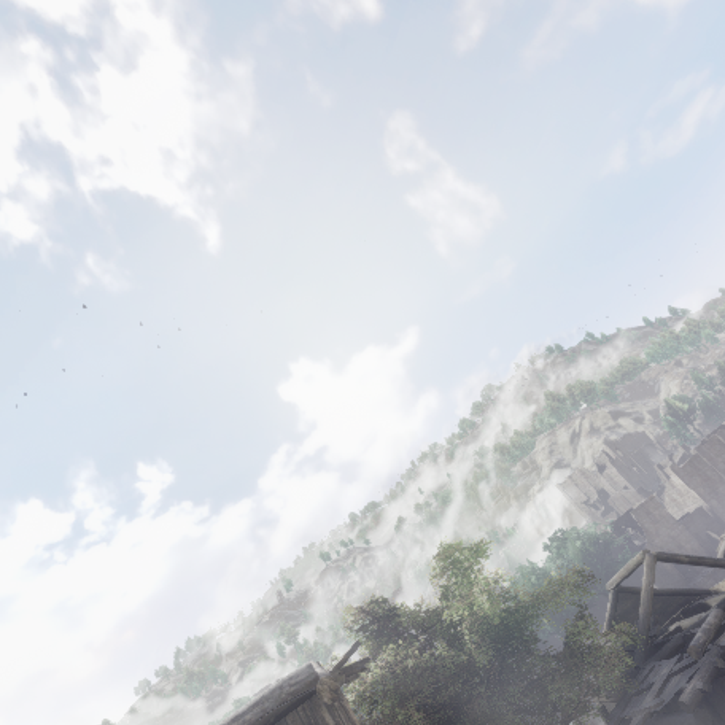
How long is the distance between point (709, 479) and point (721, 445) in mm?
5607

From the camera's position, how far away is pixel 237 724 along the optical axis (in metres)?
8.57

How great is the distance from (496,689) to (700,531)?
61344 millimetres

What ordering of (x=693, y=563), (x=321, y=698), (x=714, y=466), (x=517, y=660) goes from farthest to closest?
(x=714, y=466) → (x=693, y=563) → (x=517, y=660) → (x=321, y=698)

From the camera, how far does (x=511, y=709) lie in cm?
2036

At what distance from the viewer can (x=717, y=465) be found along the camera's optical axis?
236 ft

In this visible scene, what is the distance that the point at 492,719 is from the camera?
1923 centimetres

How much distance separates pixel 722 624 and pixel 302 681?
1854cm

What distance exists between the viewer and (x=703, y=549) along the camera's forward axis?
66.6 meters

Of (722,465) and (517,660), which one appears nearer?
(517,660)

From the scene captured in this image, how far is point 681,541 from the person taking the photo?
67.1 metres

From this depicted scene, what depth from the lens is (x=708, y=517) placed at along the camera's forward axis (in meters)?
69.7

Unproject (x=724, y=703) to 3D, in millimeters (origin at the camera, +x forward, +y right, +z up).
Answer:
(17768, 12084, -11477)

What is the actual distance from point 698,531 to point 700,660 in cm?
6184

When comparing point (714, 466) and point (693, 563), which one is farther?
point (714, 466)

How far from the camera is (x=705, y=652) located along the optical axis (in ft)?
57.6

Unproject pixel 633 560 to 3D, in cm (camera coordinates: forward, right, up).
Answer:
(2533, 1301, -959)

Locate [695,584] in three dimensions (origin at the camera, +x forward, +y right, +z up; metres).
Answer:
(62.52, 39.29, -26.38)

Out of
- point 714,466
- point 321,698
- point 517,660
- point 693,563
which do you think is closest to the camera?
point 321,698

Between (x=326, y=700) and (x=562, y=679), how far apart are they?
15.8 meters

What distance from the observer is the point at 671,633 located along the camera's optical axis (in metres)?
24.1

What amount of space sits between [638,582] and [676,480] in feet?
57.4
